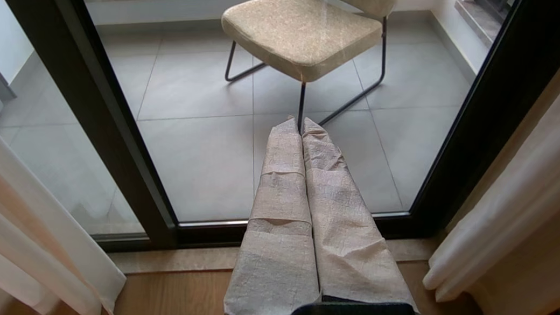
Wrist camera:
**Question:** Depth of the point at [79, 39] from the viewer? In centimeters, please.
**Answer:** Roughly 61.5 centimeters from the viewpoint.

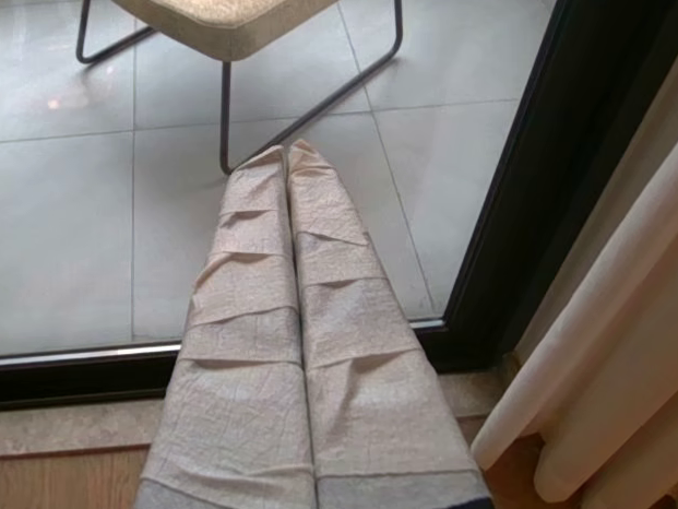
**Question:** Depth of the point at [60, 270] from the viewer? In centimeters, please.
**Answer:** Roughly 121.2 centimeters from the viewpoint.

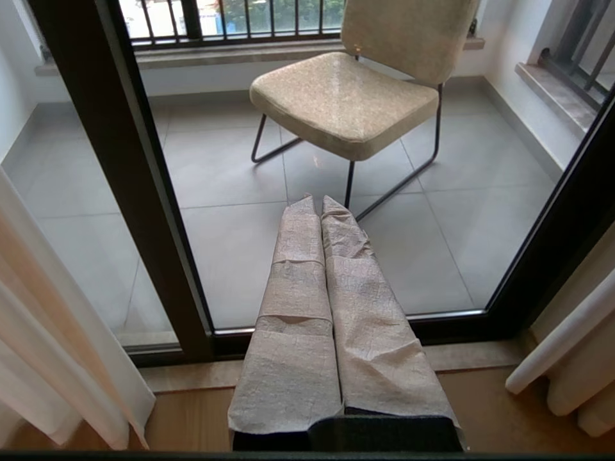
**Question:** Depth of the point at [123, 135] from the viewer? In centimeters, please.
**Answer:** Roughly 63.4 centimeters from the viewpoint.

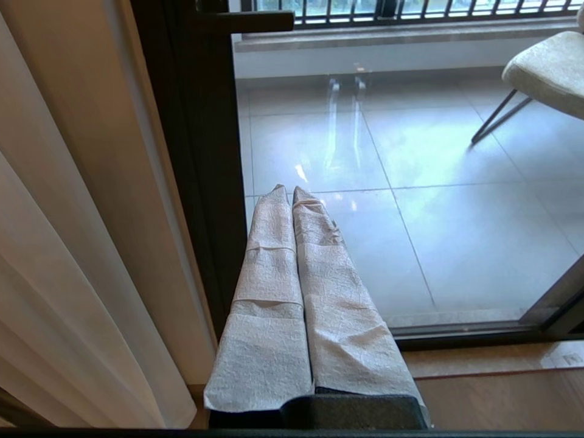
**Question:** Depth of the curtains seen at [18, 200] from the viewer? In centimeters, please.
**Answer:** Roughly 36.6 centimeters from the viewpoint.

